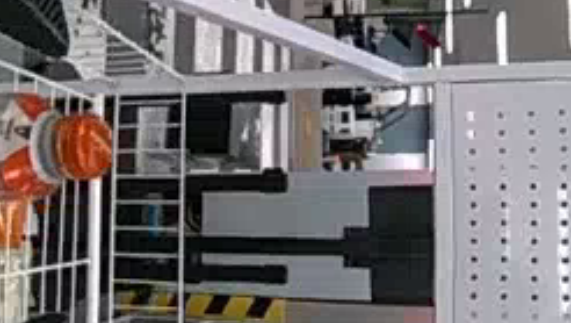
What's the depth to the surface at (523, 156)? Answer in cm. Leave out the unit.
44.7
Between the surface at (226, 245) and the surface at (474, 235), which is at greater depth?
surface at (226, 245)
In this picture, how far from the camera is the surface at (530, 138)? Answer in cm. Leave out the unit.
44.8
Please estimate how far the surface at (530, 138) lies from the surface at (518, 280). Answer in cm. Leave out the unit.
12.4
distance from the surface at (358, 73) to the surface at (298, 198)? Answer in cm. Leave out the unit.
184.3
